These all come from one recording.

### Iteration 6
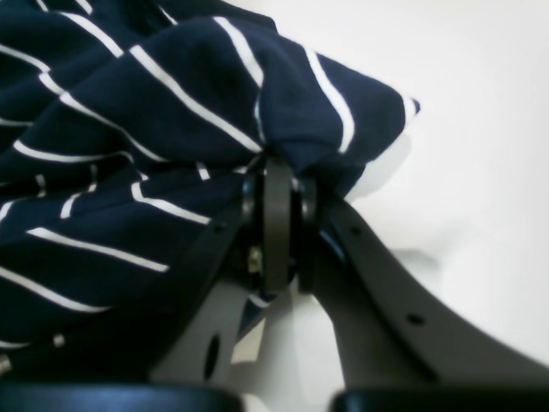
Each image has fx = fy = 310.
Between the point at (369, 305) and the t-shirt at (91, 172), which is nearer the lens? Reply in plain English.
Should be the point at (369, 305).
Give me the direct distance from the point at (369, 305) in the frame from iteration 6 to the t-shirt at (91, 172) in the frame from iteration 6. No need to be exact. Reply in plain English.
Around 14 cm.

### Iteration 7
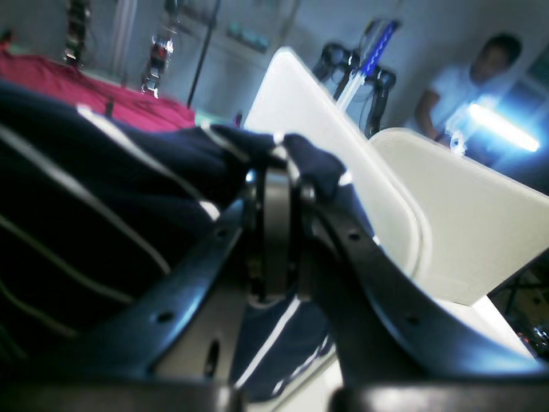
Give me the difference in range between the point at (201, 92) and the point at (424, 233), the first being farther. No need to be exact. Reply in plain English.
196 cm farther.
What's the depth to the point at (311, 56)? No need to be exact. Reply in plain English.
Maybe 219 cm.
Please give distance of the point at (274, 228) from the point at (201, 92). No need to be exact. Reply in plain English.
Around 238 cm.

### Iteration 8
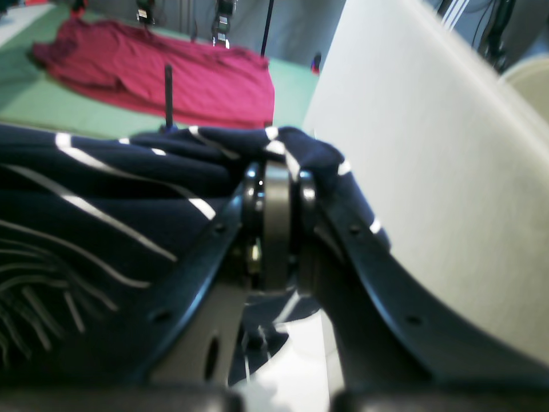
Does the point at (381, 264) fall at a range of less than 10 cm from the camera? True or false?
True.
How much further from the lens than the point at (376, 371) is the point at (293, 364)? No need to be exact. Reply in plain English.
The point at (293, 364) is farther by 45 cm.
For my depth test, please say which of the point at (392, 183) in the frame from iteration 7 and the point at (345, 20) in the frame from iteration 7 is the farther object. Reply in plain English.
That would be the point at (345, 20) in the frame from iteration 7.

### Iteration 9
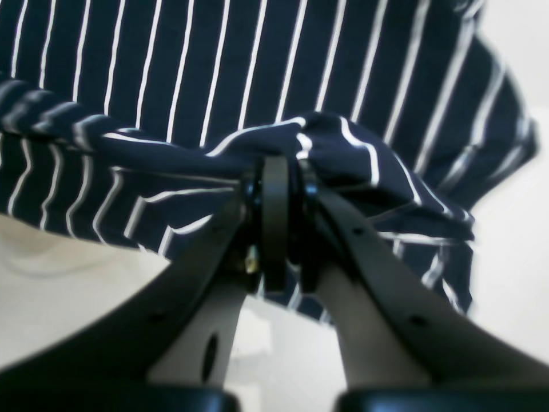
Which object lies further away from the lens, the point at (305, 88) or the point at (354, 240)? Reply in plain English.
The point at (305, 88) is the more distant one.
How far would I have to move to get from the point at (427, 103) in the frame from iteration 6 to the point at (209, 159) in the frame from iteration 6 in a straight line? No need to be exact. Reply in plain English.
Approximately 10 cm.
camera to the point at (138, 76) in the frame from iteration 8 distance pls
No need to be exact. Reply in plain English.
It's roughly 94 cm from the lens.
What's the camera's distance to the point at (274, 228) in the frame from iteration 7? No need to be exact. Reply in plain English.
The camera is 9 cm from the point at (274, 228) in the frame from iteration 7.
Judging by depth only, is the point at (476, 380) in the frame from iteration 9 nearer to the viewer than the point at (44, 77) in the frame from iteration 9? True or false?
True.
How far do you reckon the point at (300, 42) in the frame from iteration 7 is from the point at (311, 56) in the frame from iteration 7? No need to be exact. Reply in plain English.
It comes to 12 cm.
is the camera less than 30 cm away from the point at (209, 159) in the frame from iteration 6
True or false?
True.
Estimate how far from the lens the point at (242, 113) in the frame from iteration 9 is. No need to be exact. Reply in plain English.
Depth: 21 cm.
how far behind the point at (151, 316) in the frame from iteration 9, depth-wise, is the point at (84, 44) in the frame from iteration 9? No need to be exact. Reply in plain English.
Around 18 cm, I think.
